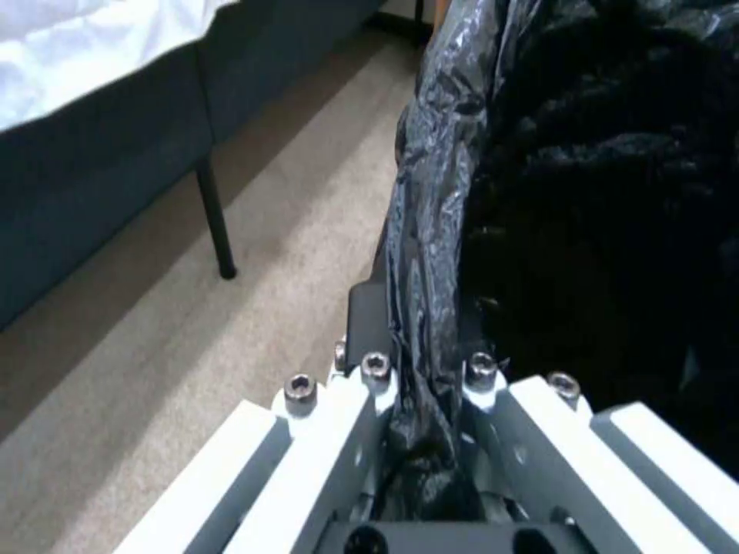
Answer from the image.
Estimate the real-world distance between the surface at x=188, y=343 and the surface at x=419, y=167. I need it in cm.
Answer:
56.6 centimeters.
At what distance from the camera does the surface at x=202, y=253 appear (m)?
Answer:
0.690 meters.
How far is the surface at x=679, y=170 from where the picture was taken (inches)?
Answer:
7.2 inches.
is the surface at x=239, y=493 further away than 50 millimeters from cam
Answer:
Yes.
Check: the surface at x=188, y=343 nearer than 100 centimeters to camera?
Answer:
Yes.
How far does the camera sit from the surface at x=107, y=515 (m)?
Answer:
0.439 meters.
